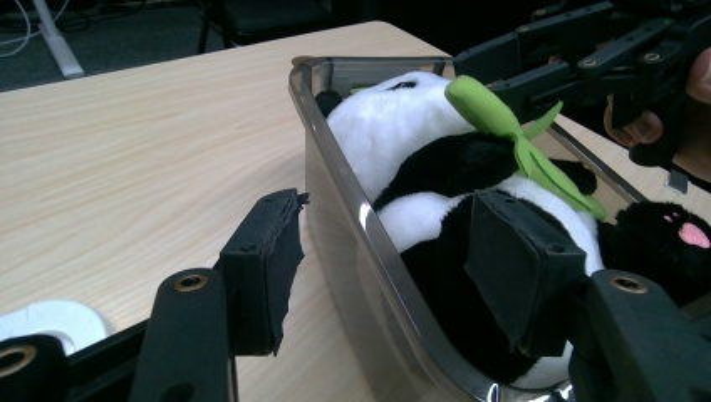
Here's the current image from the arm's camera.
Compute the depth of the spot at pixel 101,44 in camera coordinates.
=> 168.4cm or so.
The spot at pixel 658,57 is how far from the camera?
=> Maybe 15.6cm.
Could you check which is nearer to the camera, the spot at pixel 634,113 or the spot at pixel 547,317?
=> That's the spot at pixel 547,317.
What's the range from the camera to the spot at pixel 129,170?
=> Roughly 32.5cm from the viewpoint.
is the spot at pixel 505,312 further away than 10cm from cam
Write 1 for yes and 0 for no.
=> 0
How much distance separates the camera from the spot at pixel 554,277?
=> 6.7cm from the camera.
